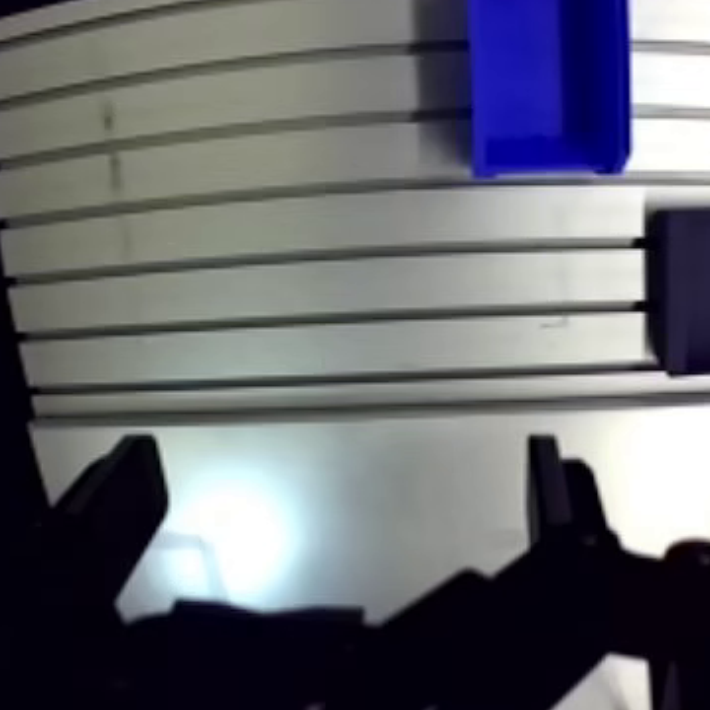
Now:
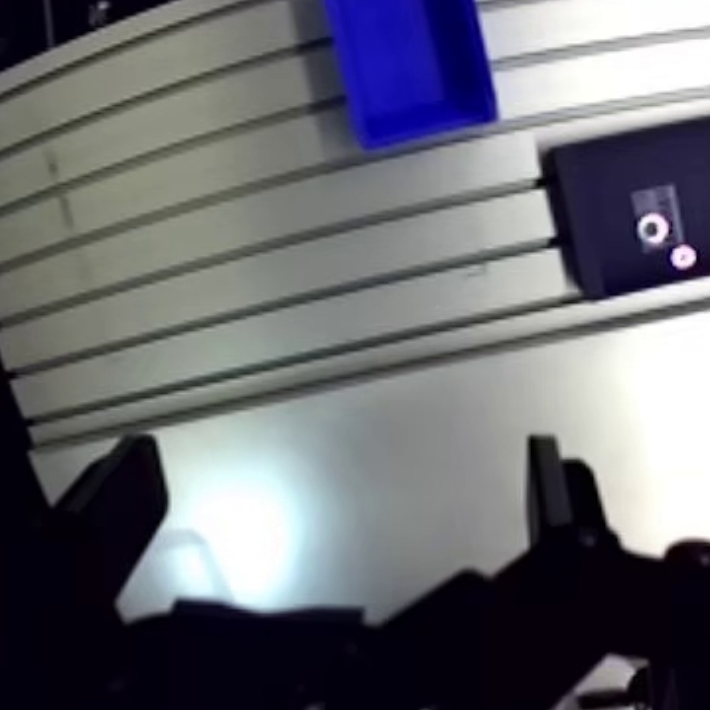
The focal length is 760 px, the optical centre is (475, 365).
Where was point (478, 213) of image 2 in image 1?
[571, 263]
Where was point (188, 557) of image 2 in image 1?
[188, 560]
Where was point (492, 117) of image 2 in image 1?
[618, 167]
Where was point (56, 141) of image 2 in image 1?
[116, 91]
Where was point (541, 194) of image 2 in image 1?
[639, 255]
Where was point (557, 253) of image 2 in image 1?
[641, 318]
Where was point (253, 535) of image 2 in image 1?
[263, 550]
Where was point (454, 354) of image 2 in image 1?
[515, 402]
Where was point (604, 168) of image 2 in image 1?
[708, 241]
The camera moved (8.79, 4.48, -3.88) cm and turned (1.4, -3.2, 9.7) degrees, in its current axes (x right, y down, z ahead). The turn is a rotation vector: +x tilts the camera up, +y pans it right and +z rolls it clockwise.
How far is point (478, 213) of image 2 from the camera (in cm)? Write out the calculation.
Same point in image 1: (571, 263)
Lens distortion: small
With the camera's turn undone = (571, 263) rotated by (-1.4, 3.2, -9.7) degrees = (597, 263)
Parallax in x = 597 - 478 = 119 px
Pixels from centre = 597 - 475 = 122 px
Depth = (focal length × move right - pixels from centre × move ahead) / parallax = (760 × 8.79 - 122 × (-3.88)) / 119 = (6680.4 - (-473.36)) / 119 = 7153.76 / 119 = 60.1 cm
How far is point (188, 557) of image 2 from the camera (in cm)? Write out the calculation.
Same point in image 1: (188, 560)
Lens distortion: too large to triangulate
Depth ≈ 68.3 cm
